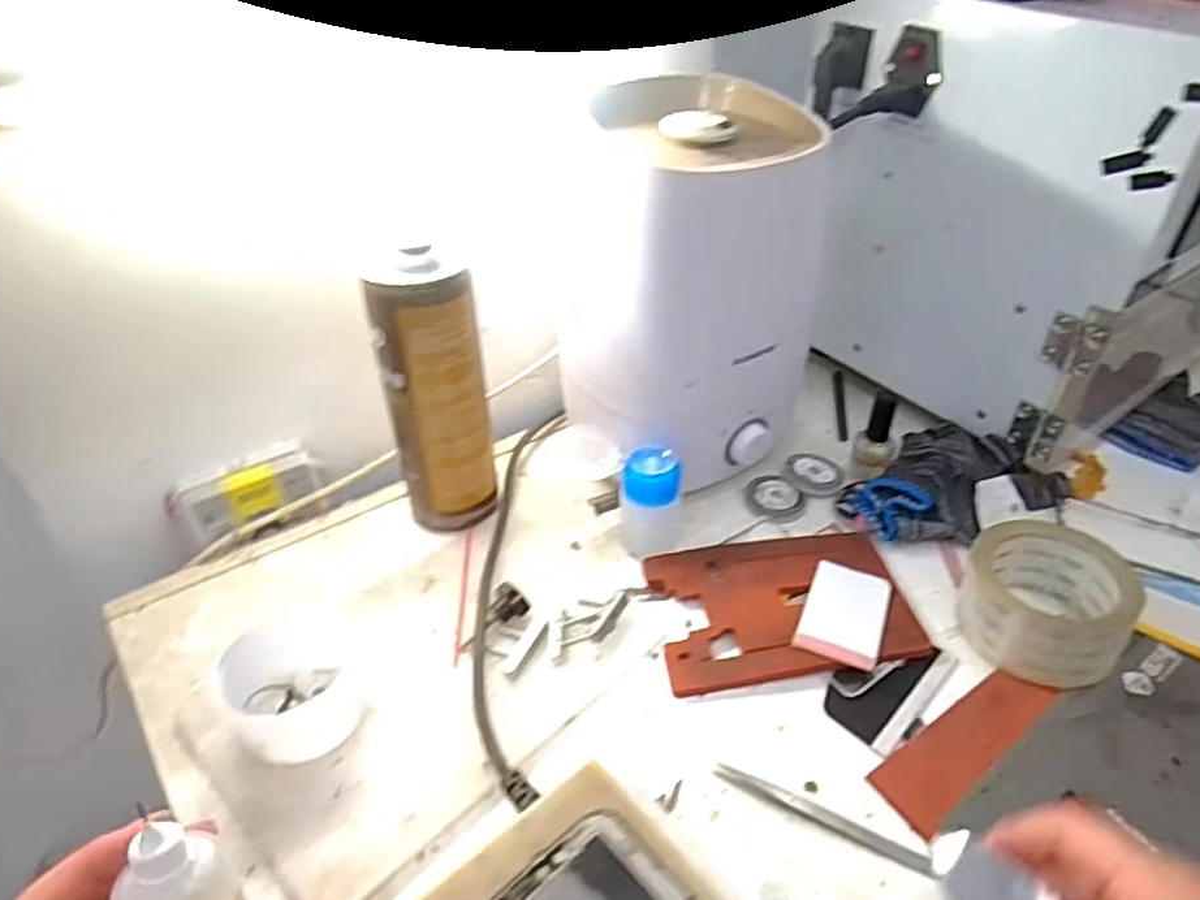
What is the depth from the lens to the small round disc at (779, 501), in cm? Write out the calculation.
Edge pixels: (744, 497), (806, 497)
True span parallel to the image plane ~ 4.9 cm
Apparent span = 806 - 744 = 62 px
Focal length ~ 750 px
Depth = focal length * true span / apparent span = 750 * 4.9 / 62 = 59.3 cm
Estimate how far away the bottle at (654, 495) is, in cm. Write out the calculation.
Edge pixels: (650, 445), (650, 557)
True span parallel to the image plane ~ 7.8 cm
Apparent span = 557 - 445 = 112 px
Depth = focal length * true span / apparent span = 750 * 7.8 / 112 = 52.2 cm
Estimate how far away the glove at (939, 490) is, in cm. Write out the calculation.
Edge pixels: (835, 508), (1069, 497)
True span parallel to the image plane ~ 18.2 cm
Apparent span = sqrt((1069 - 835)**2 + (508 - 497)**2) = 234 px
Depth = focal length * true span / apparent span = 750 * 18.2 / 234 = 58.3 cm
